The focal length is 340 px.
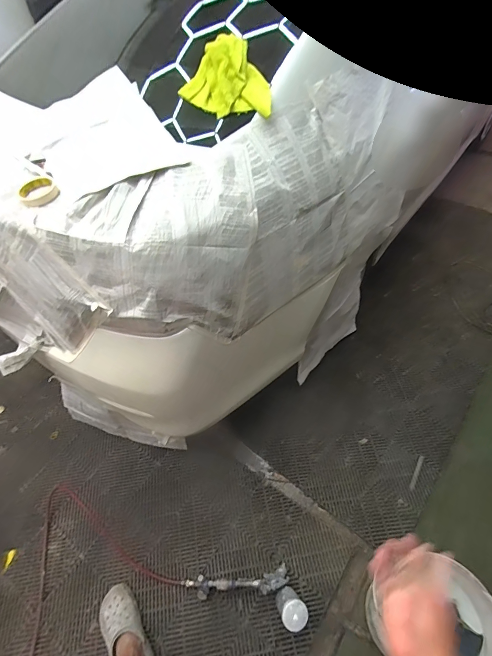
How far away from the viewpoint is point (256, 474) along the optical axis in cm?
137.8

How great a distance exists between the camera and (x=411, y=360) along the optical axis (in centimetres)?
167.7

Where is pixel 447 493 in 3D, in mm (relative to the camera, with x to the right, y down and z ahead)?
(781, 643, 1305)

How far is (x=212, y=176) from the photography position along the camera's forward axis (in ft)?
2.581

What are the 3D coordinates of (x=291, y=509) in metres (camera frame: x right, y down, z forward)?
(0.175, 0.700, 1.297)

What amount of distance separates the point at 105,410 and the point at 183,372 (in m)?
0.552

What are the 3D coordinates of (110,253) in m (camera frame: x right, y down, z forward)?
(-0.278, -0.154, 0.692)

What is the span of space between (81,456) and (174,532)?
51.5 cm

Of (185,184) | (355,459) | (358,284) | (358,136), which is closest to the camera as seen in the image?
(185,184)

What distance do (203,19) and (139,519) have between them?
2354 mm

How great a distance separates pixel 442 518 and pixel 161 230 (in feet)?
4.616

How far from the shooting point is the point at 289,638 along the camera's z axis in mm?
1052

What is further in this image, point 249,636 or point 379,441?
point 379,441

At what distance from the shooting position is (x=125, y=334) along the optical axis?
85.2 centimetres

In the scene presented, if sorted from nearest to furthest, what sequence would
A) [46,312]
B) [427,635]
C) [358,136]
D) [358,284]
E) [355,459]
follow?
[427,635], [46,312], [358,136], [355,459], [358,284]

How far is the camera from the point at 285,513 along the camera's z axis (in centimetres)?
128.8

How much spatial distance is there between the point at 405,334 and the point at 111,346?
1472 mm

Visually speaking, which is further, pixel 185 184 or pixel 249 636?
pixel 249 636

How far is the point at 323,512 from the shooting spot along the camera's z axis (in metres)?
1.283

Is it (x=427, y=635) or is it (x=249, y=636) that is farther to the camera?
(x=249, y=636)

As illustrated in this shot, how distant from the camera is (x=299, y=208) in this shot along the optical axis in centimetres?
89.2

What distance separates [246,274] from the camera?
857mm

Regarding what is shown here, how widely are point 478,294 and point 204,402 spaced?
5.553 feet
